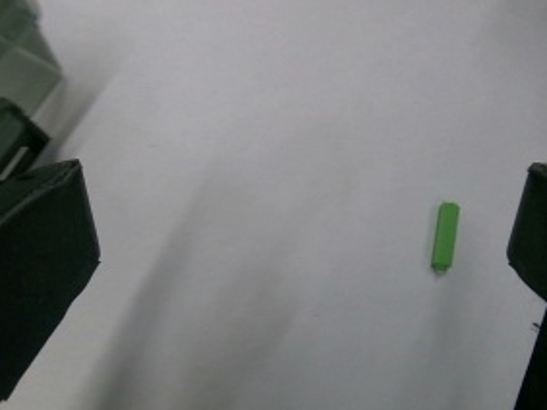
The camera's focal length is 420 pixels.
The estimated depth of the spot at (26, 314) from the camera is 6.6 cm.
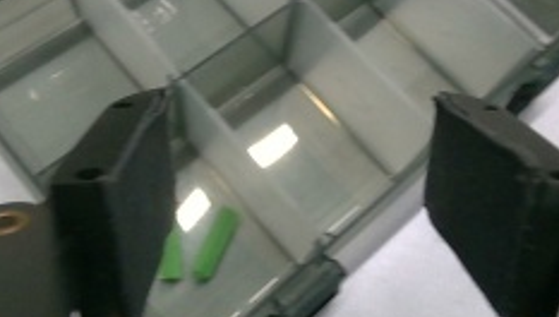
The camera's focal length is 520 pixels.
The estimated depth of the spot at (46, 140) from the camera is 18.0 cm.
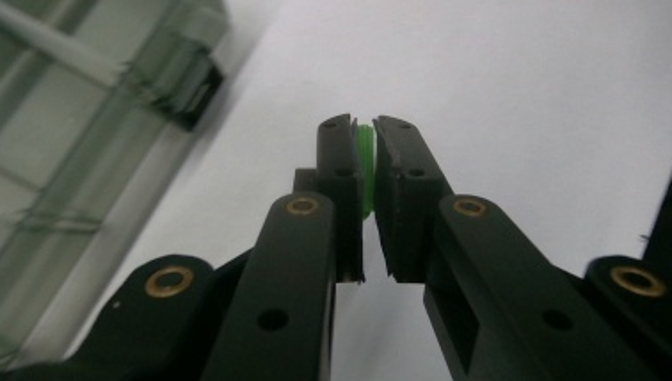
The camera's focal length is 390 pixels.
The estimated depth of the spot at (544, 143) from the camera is 16.2 cm.
